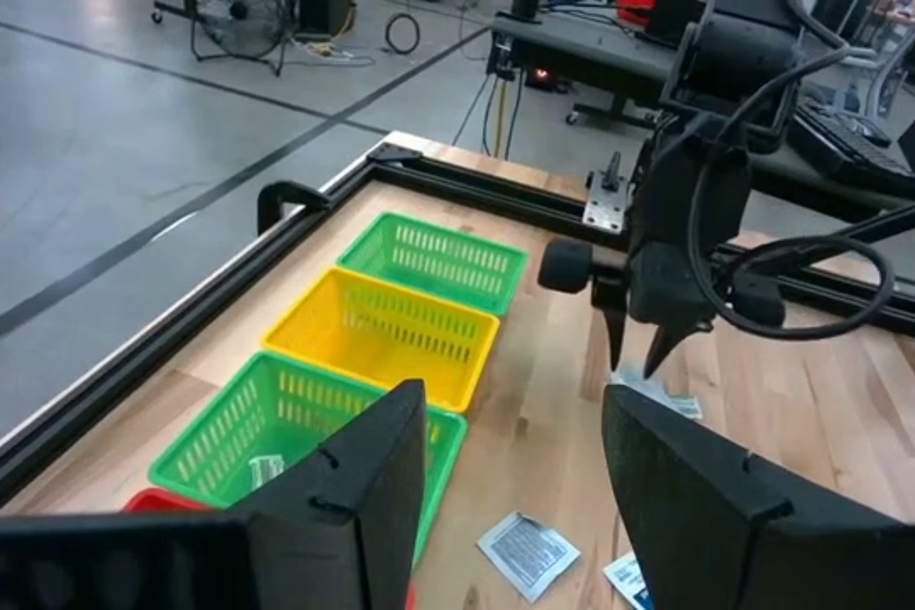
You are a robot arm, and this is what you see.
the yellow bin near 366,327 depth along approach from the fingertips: 36.0 cm
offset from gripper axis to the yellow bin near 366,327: left by 10.4 cm / down by 12.8 cm
